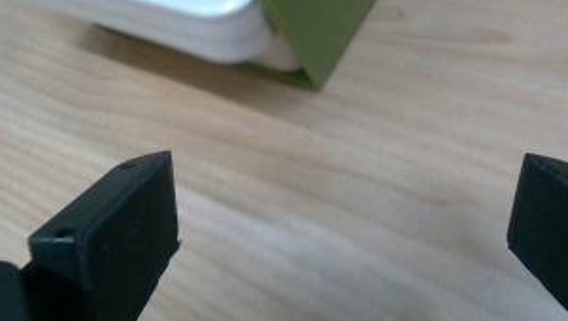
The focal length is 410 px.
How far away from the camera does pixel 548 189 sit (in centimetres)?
7.9

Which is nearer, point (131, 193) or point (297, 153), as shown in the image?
point (131, 193)

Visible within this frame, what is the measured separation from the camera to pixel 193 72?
0.638ft

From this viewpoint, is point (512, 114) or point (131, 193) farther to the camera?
point (512, 114)

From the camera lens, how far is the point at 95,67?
205 mm

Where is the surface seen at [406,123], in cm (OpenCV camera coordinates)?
(4.9, -1.5, 16.2)

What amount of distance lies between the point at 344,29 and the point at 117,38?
0.391ft

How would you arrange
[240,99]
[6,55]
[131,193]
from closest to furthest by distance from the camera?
[131,193] < [240,99] < [6,55]

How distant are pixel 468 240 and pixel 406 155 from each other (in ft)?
0.126

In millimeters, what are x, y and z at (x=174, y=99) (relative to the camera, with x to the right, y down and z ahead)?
(-49, -28, 186)

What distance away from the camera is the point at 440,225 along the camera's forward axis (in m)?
0.137

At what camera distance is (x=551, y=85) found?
0.164 meters

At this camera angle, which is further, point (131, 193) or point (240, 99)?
point (240, 99)

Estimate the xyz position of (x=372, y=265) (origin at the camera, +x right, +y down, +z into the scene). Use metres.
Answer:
(0.029, 0.034, 0.133)

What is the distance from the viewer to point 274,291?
13.2cm

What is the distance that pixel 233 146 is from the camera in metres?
0.167

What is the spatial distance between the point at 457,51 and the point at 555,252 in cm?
12.7

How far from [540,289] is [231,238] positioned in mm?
100

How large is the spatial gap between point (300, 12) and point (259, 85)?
0.179 feet

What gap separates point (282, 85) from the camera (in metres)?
0.182

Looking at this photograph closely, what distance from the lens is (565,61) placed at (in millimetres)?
171

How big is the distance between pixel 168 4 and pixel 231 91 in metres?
0.066

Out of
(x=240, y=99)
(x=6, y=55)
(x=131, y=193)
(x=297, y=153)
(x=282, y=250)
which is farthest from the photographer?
(x=6, y=55)
